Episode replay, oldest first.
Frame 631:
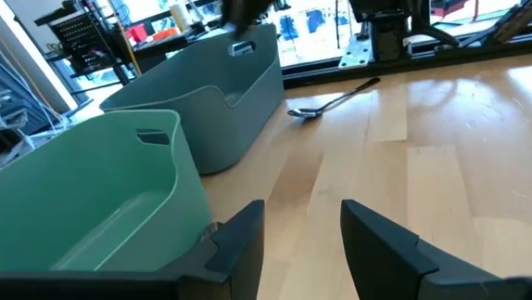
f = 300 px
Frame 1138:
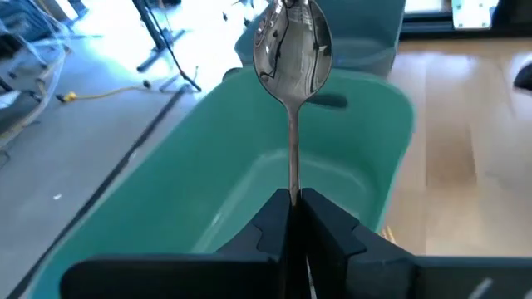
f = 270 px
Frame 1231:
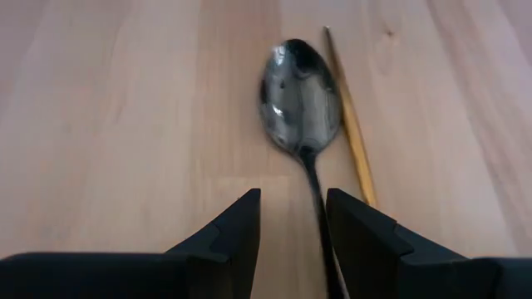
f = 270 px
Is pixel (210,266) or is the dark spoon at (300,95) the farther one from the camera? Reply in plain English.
Looks like the dark spoon at (300,95).
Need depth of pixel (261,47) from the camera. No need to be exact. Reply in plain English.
It's roughly 144 millimeters from the lens.
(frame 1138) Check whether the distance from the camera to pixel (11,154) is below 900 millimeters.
No.
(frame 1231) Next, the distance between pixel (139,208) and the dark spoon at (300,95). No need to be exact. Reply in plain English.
Somewhere around 84 millimeters.
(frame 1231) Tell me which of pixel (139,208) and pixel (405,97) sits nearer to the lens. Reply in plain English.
Pixel (139,208) is in front.
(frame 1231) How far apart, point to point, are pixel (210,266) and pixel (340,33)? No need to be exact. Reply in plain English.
144 millimeters
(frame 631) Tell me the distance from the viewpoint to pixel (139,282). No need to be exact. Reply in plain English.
Maybe 35 millimeters.
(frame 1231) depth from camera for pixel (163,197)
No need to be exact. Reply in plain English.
Its depth is about 110 millimeters.
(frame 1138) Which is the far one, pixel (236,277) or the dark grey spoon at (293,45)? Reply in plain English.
Farther: the dark grey spoon at (293,45)
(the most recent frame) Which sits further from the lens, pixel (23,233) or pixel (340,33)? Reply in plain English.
Pixel (340,33) is the more distant one.
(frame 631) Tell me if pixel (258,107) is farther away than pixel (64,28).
No.
